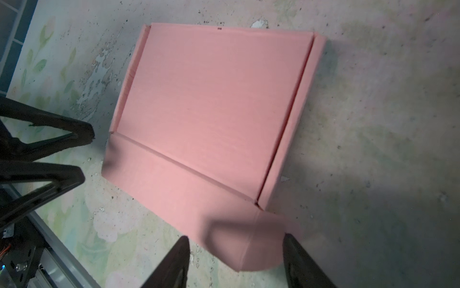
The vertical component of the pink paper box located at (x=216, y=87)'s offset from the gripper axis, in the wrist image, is 7.3 centimetres up.
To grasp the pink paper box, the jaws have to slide left.
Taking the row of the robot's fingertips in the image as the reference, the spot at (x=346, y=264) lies below it.
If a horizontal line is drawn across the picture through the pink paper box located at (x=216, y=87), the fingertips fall below it.
